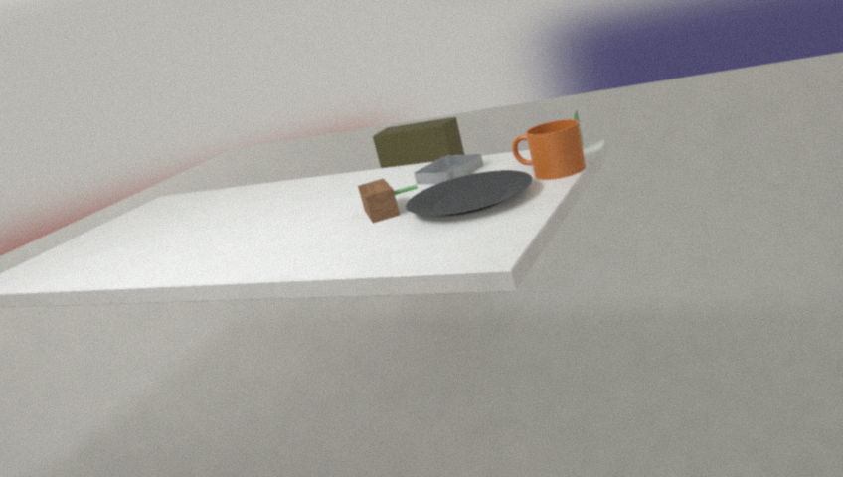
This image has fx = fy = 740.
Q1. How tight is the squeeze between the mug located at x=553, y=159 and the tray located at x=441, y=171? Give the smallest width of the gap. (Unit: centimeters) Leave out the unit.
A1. 11

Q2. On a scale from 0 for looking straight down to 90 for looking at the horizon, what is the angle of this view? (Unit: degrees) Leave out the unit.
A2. 72

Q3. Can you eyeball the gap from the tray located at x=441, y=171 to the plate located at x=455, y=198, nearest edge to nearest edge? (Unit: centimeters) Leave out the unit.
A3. 3

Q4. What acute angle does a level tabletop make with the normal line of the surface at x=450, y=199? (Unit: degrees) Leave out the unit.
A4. 89

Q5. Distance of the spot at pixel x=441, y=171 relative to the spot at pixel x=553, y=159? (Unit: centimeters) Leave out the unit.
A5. 29

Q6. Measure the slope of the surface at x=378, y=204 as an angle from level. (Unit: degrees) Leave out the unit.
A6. 90

